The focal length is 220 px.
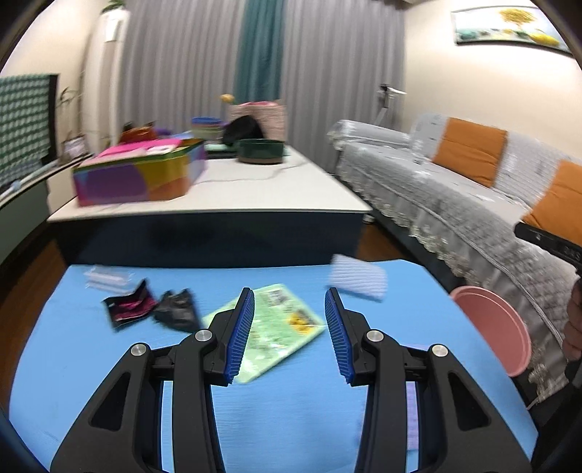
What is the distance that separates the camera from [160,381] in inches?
2.41

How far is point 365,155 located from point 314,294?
1.201 meters

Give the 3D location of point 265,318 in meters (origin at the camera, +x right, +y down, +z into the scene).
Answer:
(-0.030, 0.093, 0.246)

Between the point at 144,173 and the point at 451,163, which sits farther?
the point at 451,163

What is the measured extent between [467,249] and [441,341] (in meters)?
0.543

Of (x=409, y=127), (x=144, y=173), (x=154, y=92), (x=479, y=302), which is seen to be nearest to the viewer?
(x=144, y=173)

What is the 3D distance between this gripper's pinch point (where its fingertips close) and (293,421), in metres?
0.134

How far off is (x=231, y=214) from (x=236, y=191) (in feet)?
0.248

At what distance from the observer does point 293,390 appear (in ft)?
0.597

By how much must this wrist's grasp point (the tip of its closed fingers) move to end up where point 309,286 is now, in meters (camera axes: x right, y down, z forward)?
(0.026, 0.036, 0.189)

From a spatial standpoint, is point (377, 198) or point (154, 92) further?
point (154, 92)

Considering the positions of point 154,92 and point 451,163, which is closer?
point 451,163

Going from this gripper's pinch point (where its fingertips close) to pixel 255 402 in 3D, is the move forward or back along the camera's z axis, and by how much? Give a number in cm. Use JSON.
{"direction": "forward", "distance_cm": 3.6}

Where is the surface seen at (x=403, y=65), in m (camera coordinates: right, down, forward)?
(1.230, -1.881, 1.680)

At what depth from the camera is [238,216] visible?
0.300 meters

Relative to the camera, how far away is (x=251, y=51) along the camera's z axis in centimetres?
147.1

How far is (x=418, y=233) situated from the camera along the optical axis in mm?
828

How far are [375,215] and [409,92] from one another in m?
1.677

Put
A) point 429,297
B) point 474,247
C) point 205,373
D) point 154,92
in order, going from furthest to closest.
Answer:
point 154,92 > point 474,247 > point 429,297 > point 205,373

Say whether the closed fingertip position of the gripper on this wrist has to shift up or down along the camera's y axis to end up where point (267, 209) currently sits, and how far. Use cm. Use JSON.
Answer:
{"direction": "up", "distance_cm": 7.3}

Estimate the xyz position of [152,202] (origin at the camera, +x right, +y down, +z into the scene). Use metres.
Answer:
(-0.215, -0.054, 0.295)

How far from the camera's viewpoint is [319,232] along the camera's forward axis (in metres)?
0.337

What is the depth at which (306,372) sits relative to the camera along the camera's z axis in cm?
20.1

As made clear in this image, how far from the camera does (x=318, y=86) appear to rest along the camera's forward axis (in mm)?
1765

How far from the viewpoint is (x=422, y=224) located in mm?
817

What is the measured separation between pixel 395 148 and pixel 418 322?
1.784 metres

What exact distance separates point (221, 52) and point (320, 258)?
83.14 inches
